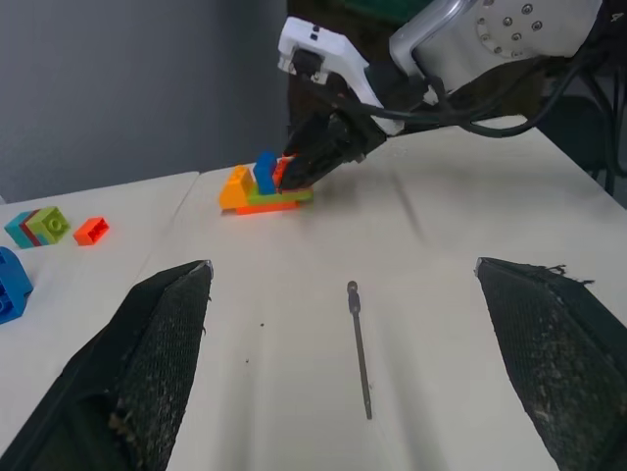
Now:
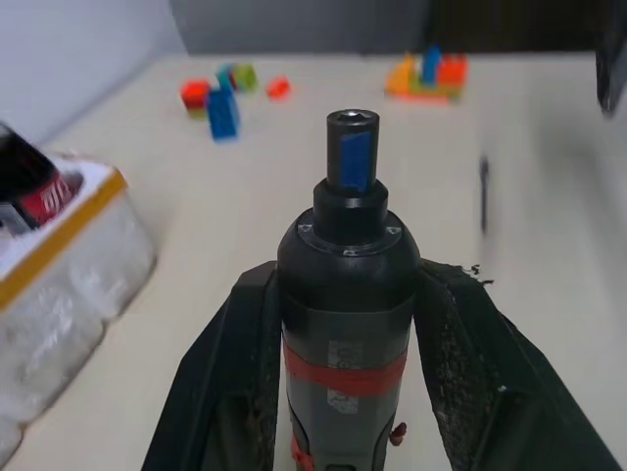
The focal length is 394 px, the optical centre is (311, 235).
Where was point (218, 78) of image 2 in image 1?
[11, 233]
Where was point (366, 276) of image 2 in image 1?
moved
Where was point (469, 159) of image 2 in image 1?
[332, 285]
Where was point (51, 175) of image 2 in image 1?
out of view
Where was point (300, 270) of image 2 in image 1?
moved
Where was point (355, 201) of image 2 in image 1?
moved
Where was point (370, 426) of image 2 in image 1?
out of view
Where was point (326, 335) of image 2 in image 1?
moved
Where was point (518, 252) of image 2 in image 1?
[427, 449]
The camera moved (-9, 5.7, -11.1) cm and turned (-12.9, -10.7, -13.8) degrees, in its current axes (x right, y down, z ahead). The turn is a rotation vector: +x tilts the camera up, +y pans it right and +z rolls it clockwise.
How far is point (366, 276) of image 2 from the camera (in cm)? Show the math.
Same point in image 1: it moved, so can't triangulate
Estimated depth ≈ 7.8 cm
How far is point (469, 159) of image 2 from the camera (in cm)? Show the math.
Same point in image 1: (332, 285)
Lens distortion: small
With the camera's turn undone = (332, 285) rotated by (12.9, 10.7, 13.8) degrees = (405, 209)
Parallax in x = 405 - 469 = -64 px
Pixels from centre = 405 - 311 = 94 px
Depth = (focal length × move right - pixels from centre × move ahead) / parallax = (394 × (-9) - 94 × (-11.1)) / (-64) = (-3546 - (-1043.4)) / (-64) = -2502.6 / (-64) = 39.1 cm
